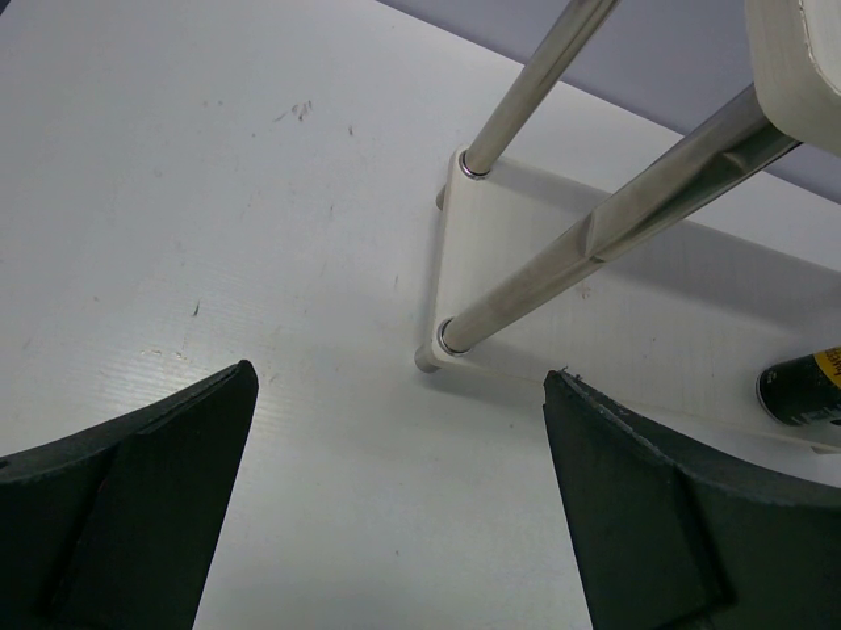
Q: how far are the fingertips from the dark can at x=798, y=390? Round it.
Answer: about 0.43 m
